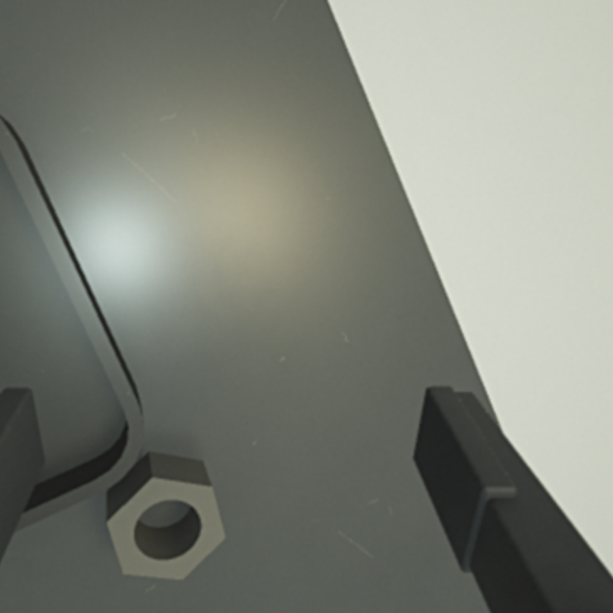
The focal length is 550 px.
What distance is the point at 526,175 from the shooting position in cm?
24.0

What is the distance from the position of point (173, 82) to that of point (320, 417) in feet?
0.461

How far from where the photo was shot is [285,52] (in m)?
0.193

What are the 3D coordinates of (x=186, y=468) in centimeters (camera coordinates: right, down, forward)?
(-4.6, 6.1, 20.4)

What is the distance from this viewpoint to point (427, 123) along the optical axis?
0.219 meters

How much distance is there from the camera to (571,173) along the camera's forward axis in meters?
0.248

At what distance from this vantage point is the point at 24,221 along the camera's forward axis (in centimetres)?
17.2

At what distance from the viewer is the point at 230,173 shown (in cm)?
19.5

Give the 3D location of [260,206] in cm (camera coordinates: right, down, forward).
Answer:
(-1.7, -3.7, 20.2)

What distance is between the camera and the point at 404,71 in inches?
8.31

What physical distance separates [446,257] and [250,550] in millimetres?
149

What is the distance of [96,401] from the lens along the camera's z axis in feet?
0.631
